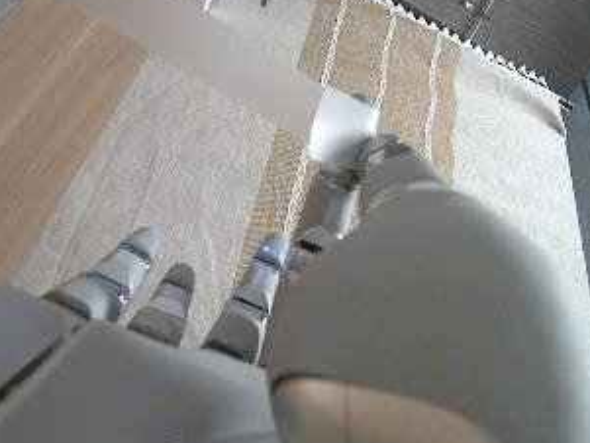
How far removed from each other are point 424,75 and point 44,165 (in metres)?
0.75

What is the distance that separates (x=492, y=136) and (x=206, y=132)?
0.59 metres

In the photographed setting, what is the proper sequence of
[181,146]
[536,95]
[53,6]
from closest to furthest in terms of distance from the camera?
[53,6] < [181,146] < [536,95]

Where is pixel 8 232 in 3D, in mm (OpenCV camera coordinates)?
(-278, 10, 416)

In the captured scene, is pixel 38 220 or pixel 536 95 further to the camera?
pixel 536 95

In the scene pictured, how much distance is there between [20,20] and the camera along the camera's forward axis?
0.32 m

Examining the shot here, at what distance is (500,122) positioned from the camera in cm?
94.4

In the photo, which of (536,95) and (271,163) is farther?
(536,95)

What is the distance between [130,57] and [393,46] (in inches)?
22.00

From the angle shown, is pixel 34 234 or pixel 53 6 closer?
pixel 53 6

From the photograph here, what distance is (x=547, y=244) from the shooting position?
0.81 metres

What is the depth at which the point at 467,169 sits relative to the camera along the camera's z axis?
2.719 feet

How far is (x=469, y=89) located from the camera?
3.164 feet

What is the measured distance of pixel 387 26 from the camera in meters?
0.97

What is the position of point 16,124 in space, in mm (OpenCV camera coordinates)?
(-234, -75, 365)

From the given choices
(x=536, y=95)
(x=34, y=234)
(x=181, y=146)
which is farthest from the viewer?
(x=536, y=95)

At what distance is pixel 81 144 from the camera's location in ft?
1.75

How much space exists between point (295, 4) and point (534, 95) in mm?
593

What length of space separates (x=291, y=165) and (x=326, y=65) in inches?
9.77

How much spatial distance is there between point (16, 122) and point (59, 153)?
0.11 m

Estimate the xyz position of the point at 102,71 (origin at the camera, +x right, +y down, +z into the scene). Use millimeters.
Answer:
(-230, -164, 524)

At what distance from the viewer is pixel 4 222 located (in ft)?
1.32

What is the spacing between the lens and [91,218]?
0.53 m
